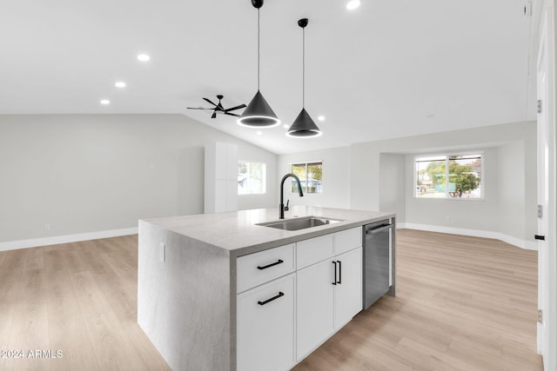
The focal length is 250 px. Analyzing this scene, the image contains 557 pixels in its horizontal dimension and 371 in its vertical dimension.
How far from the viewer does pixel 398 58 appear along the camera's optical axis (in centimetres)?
323

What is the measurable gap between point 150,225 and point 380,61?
3.32m

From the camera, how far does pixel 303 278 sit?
1.54 metres

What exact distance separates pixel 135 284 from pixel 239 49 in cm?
312

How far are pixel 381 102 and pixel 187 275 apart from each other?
4.32 meters

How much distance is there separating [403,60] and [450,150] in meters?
3.65

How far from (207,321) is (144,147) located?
5821 millimetres

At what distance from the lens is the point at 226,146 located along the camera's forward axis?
6.82 meters

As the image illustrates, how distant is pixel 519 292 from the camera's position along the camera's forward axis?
8.97 ft

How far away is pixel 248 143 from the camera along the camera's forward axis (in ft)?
27.7

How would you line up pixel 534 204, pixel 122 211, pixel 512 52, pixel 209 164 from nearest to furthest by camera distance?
1. pixel 512 52
2. pixel 534 204
3. pixel 122 211
4. pixel 209 164

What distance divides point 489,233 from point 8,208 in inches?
373

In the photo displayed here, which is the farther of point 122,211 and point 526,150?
point 122,211

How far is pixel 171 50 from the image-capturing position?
313 cm

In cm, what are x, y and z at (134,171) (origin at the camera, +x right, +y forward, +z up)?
(-338, 596, 33)

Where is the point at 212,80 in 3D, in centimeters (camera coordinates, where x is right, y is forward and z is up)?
(-108, 419, 174)

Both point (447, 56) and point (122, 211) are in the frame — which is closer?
point (447, 56)

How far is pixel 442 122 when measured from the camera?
4934 millimetres

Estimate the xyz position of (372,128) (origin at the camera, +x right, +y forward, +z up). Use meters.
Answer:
(2.10, 5.69, 1.29)

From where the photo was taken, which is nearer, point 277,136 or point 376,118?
point 376,118

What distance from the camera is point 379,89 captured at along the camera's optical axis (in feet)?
13.3

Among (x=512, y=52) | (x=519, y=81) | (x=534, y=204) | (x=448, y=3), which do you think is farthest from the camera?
(x=534, y=204)

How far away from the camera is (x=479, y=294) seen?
107 inches
